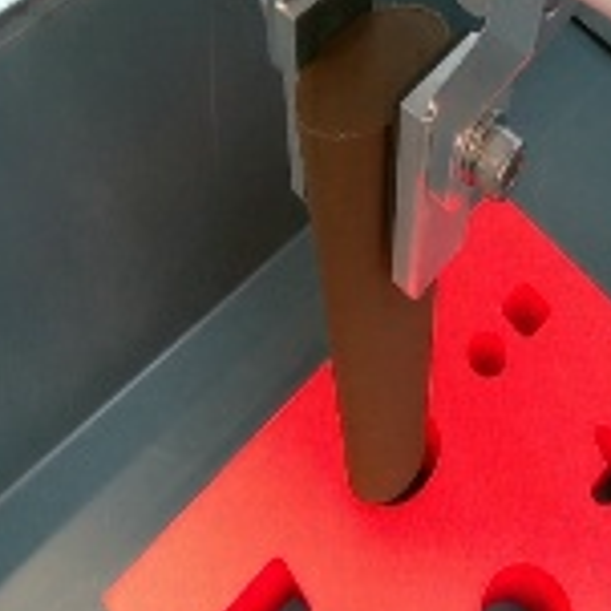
### Guess how far the spot at pixel <18, 301> is from the lens.
About 12 inches

### Range to the spot at pixel <491, 212>?
About 12 inches

### delta depth the spot at pixel <14, 491> vs the spot at pixel <515, 2>?
About 9 inches

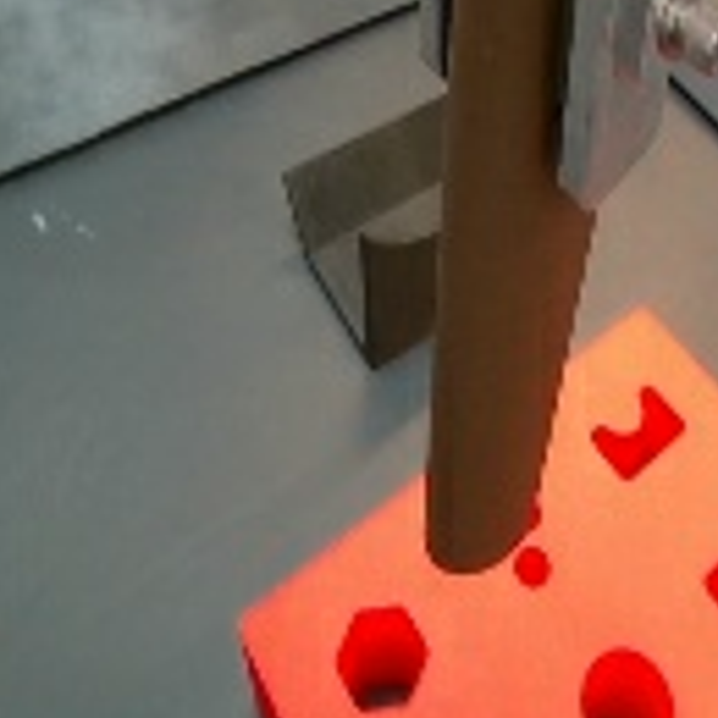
### Guess how far the spot at pixel <107, 234> is from the lens.
About 22 inches

### Range to the spot at pixel <715, 256>?
About 20 inches

### delta depth the spot at pixel <643, 494> vs the spot at pixel <538, 400>?
About 8 inches

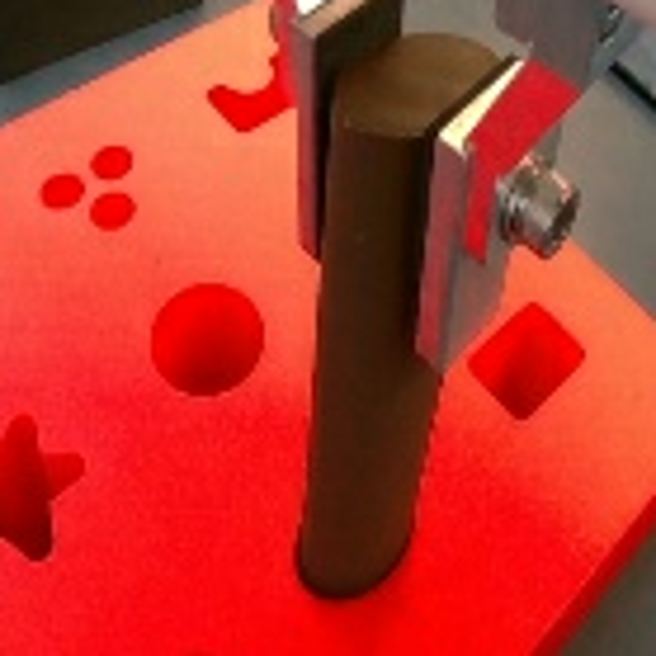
### Guess how far the spot at pixel <648, 361> is from the lens.
About 9 inches

### Range to the spot at pixel <294, 445>?
About 9 inches

### delta depth the spot at pixel <644, 172> vs the spot at pixel <469, 68>?
About 9 inches

